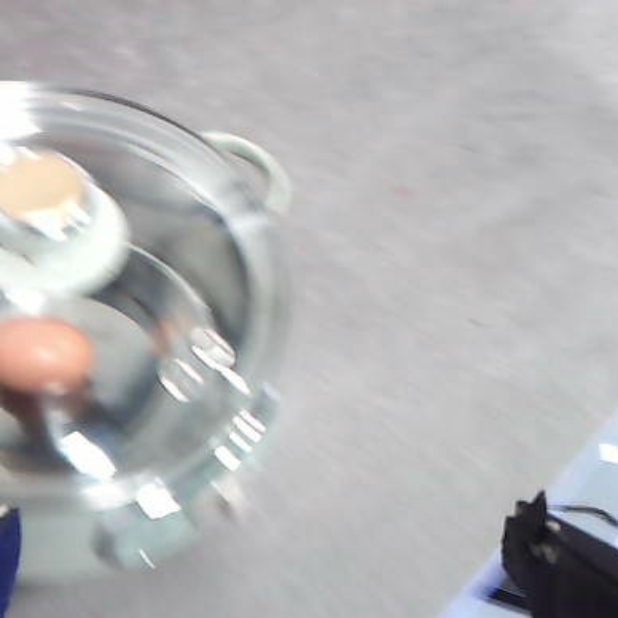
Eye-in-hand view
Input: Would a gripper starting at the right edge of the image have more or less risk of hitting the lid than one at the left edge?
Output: less
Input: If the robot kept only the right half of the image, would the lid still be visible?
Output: no
